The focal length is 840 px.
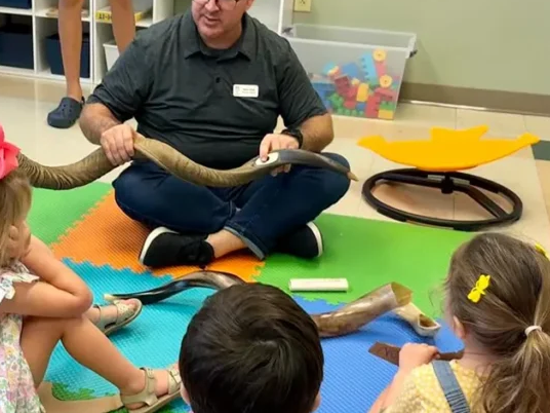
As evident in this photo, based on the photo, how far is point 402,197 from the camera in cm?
330

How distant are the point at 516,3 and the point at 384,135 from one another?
965 mm

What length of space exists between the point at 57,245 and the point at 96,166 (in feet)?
1.09

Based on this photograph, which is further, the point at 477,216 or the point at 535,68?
the point at 535,68

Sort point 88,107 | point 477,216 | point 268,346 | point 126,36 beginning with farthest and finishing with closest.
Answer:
point 126,36 > point 477,216 > point 88,107 > point 268,346

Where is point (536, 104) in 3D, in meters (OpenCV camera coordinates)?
(1.30, -0.51, 4.44)

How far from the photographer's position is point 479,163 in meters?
3.11

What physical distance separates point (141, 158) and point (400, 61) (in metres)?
1.89

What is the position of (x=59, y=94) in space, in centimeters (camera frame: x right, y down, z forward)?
(-112, -59, 432)

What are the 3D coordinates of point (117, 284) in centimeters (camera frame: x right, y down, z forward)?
(-46, 23, 244)

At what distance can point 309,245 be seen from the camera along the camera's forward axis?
267 cm

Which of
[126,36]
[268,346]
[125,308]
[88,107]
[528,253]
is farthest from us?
[126,36]

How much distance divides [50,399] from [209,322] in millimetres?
999

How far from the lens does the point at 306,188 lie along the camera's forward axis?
2592 mm

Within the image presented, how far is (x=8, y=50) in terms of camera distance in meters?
4.66

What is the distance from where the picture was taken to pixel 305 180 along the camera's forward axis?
2.60m

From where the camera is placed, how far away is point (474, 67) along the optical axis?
4416 mm

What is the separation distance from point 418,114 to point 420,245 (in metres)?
1.59

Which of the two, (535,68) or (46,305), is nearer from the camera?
(46,305)

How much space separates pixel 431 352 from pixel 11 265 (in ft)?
2.69

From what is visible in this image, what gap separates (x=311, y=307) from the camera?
7.89 ft

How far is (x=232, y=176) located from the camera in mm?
2509

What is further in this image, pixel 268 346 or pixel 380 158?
pixel 380 158
